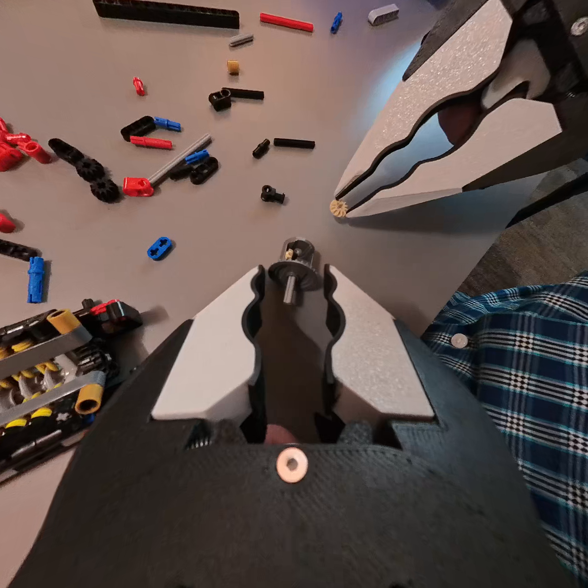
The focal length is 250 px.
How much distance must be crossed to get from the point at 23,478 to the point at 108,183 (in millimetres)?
148

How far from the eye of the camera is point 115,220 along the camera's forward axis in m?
0.145

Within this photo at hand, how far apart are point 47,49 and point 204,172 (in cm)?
13.6

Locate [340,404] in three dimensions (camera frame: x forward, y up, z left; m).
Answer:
(0.071, -0.032, -0.013)

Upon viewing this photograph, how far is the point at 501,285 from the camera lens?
115.7cm

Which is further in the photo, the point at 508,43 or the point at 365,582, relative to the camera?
the point at 508,43

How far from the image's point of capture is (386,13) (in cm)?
24.1

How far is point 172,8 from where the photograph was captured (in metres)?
0.186

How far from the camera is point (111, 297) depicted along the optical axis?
134 millimetres

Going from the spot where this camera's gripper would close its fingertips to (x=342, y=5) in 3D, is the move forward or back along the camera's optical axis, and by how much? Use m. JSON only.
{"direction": "forward", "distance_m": 0.091}

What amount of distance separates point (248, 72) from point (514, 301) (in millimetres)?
269

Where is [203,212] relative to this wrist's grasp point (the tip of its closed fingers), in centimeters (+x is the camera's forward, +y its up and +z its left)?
(0.6, 3.7, 5.8)

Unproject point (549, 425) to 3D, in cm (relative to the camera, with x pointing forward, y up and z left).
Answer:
(10.9, -5.8, -11.3)

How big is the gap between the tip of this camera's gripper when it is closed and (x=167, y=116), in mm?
139

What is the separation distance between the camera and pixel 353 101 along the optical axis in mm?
211

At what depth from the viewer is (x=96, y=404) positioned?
0.308 ft

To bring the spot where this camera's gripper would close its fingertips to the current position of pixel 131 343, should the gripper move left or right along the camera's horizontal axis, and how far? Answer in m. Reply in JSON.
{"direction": "left", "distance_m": 0.086}

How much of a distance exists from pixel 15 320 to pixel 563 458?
0.256 metres

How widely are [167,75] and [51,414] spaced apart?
0.221 meters

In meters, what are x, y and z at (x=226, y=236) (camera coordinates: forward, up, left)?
(0.156, 0.037, 0.043)

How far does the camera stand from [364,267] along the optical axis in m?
0.171

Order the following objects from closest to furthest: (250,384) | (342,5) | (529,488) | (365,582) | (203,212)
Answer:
(365,582)
(250,384)
(529,488)
(203,212)
(342,5)

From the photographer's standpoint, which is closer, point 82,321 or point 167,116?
point 82,321

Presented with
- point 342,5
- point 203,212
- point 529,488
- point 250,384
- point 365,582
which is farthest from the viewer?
point 342,5

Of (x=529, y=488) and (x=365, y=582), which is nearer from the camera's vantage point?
(x=365, y=582)

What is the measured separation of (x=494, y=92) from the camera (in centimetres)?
12.7

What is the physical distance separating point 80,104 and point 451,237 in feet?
0.903
